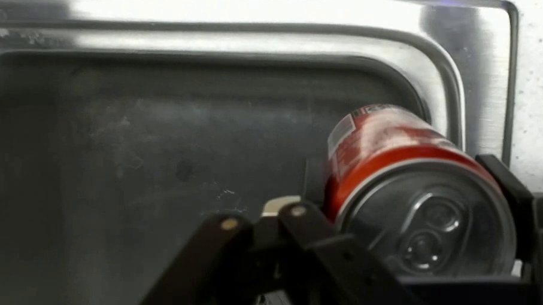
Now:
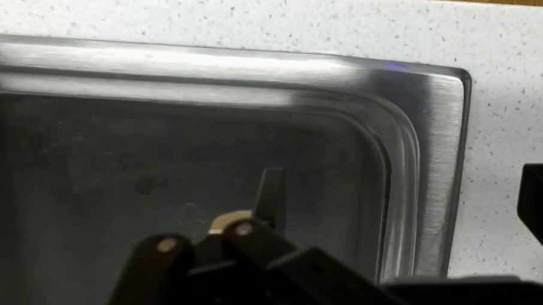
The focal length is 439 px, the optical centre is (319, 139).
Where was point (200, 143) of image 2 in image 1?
[239, 125]
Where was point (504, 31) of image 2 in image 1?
out of view
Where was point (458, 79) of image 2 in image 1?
[504, 12]
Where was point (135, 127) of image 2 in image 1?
[176, 110]
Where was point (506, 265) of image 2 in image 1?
out of view
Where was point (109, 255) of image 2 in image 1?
[149, 246]
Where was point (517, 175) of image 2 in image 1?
out of view
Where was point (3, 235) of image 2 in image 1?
[49, 216]
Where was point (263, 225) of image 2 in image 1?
on the gripper
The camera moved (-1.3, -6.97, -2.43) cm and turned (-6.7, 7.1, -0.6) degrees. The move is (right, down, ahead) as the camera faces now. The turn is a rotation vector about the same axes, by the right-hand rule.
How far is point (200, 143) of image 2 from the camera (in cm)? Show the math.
In image 1: (239, 125)
Lens distortion: small
Corrected for the turn = (239, 125) rotated by (6.7, -7.1, 0.6) degrees = (180, 71)
Parallax in y = 71 − 143 = -72 px
Pixels from centre = 71 − 139 = -68 px
Depth = (focal length × move down − pixels from centre × move ahead) ÷ parallax = (439 × (-6.97) − (-68) × (-2.43)) ÷ (-72) = (-3059.83 − 165.24) ÷ (-72) = -3225.07 ÷ (-72) = 44.8 cm
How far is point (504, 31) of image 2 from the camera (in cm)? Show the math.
In image 1: out of view, so can't triangulate
Depth by eye ≈ 29.4 cm
